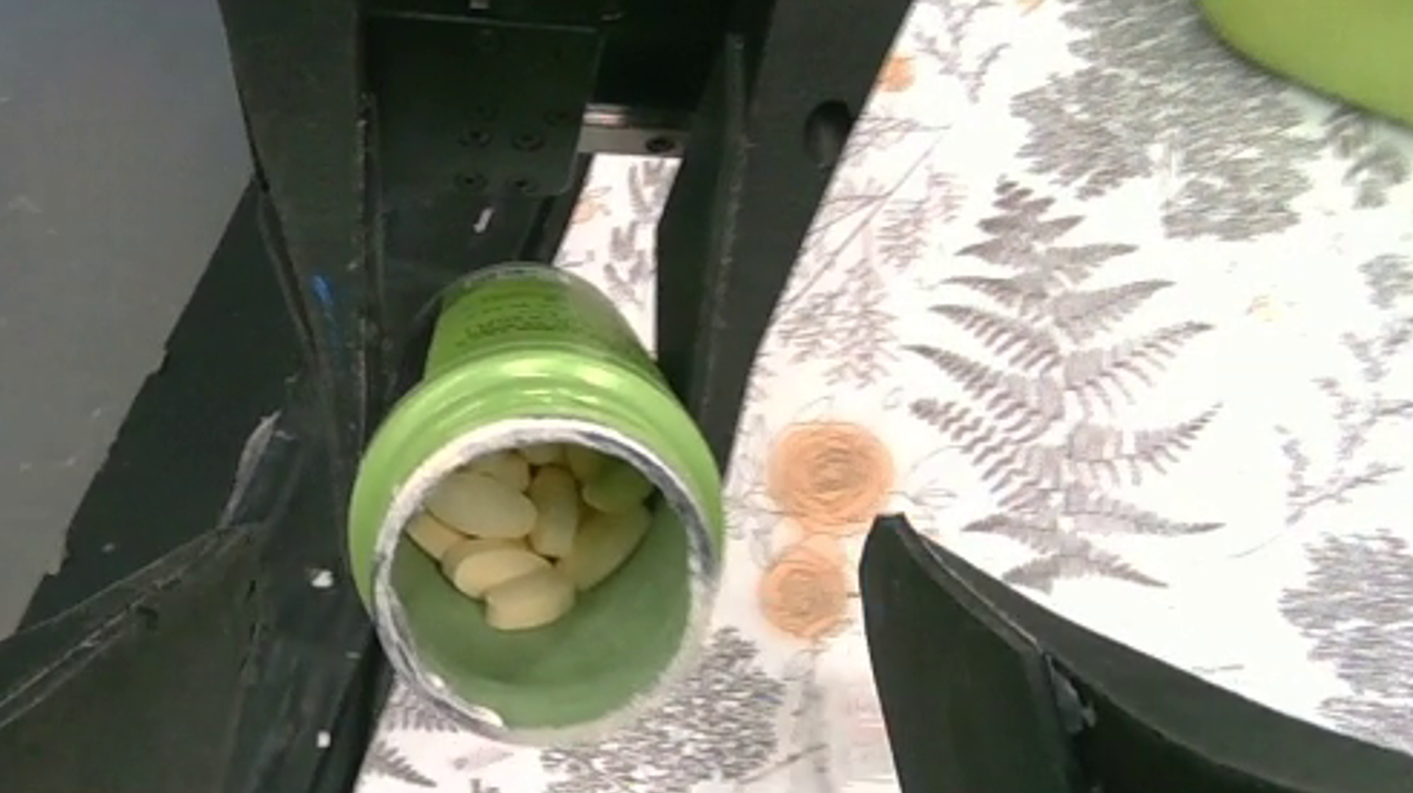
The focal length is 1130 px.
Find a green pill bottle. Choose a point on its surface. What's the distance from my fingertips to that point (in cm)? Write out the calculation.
Where the fingertips would meet: pixel (562, 554), depth ≈ 14.9 cm
Green pill bottle: pixel (535, 366), depth ≈ 14.0 cm
Forward = object depth - fingertip depth = 14.0 - 14.9 = -0.9 cm
Right of the fingertips ≈ -0.3 cm
Down from the fingertips ≈ -2.4 cm
Total distance = sqrt(forward^2 + right^2 + down^2) = sqrt((-0.9)^2 + (-0.3)^2 + (-2.4)^2) = 2.6 cm
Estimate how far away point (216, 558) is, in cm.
13.2
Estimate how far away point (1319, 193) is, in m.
0.39
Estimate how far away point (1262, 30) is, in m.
0.40
